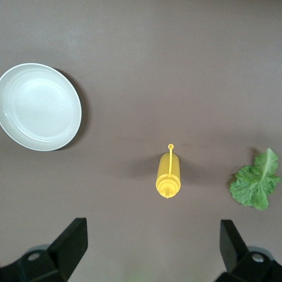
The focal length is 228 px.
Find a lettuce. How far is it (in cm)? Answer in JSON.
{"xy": [255, 182], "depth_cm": 55.9}
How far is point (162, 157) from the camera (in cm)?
55.4
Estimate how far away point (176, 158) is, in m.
0.547
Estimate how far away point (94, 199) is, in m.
0.599
